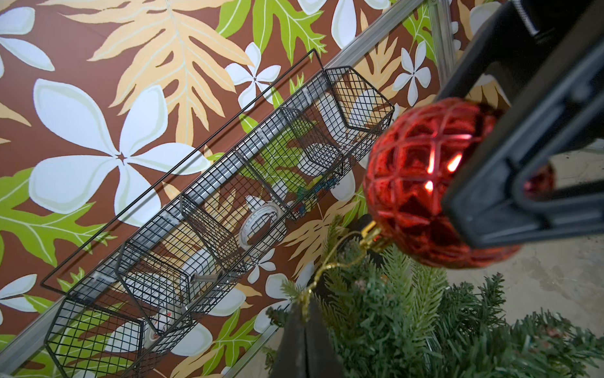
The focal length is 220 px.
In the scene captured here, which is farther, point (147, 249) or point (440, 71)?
point (440, 71)

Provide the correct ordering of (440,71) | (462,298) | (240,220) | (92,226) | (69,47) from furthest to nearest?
(440,71) > (240,220) > (92,226) > (69,47) > (462,298)

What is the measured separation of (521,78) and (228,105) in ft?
1.257

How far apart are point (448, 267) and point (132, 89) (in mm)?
418

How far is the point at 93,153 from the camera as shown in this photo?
1.054 ft

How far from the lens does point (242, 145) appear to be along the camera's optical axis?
1.280 ft

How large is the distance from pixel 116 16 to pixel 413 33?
0.597 meters

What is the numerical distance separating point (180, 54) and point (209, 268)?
0.378 meters

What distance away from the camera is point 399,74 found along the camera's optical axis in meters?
0.558

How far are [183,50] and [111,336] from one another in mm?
499

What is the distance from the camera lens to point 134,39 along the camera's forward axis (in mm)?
305

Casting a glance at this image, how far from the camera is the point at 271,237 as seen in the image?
358 mm

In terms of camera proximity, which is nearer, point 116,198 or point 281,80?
point 116,198

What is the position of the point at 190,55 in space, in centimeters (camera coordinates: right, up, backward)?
(-17.3, 19.3, -33.9)

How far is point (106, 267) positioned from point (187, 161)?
0.198 metres

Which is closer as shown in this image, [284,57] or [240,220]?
[284,57]

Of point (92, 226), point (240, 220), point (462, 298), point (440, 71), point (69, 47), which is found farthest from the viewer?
point (440, 71)

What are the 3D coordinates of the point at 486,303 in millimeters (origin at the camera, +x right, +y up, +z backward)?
(183, -106, -215)

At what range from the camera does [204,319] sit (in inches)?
19.88

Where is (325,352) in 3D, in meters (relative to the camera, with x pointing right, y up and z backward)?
(0.007, -0.046, -0.066)

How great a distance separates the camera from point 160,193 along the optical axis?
379 mm

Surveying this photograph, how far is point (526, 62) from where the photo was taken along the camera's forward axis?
8.6 cm

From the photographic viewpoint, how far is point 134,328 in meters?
0.433
